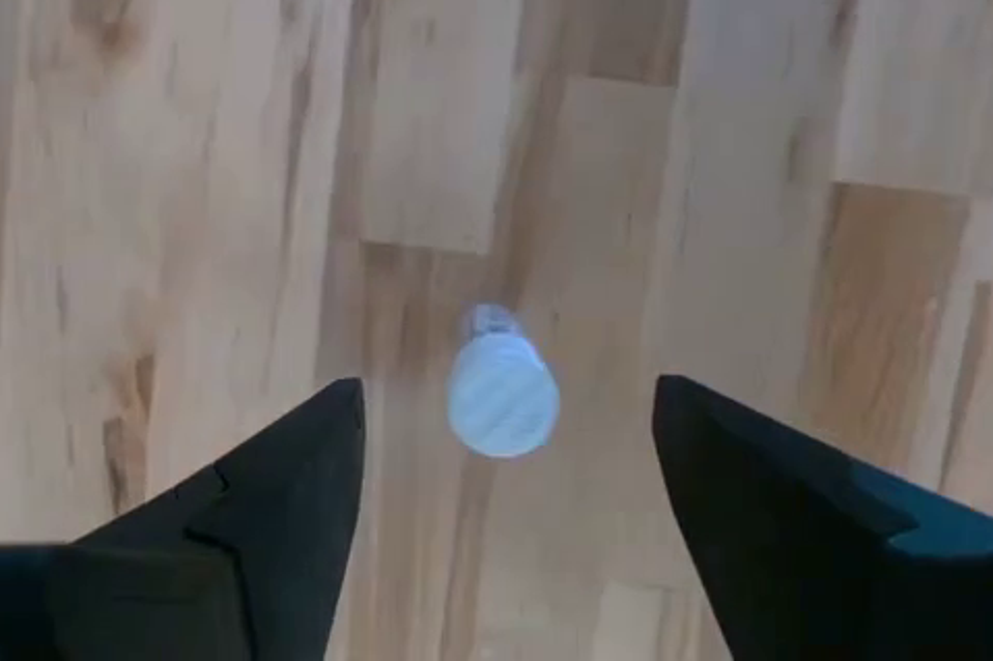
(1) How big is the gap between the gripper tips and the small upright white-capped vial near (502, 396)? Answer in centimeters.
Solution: 1.4 centimeters
